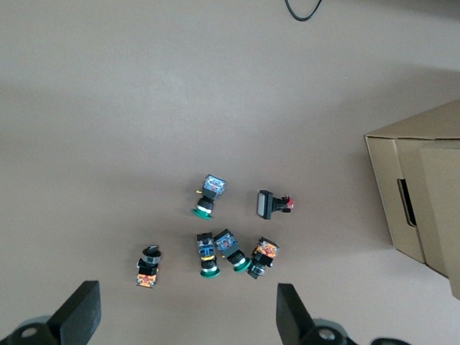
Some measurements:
Q1. Test item: indicate whether the cardboard box near (414, 162) is located left or right of the gripper.
A1. right

Q2. I want to point straight at the cardboard box near (414, 162). In my camera view, up or down?
A2. up

Q3. After a 10 centimetres push forward along its pointing axis, is the end effector still shy of the cardboard box near (414, 162)? Return a boolean.
A3. True

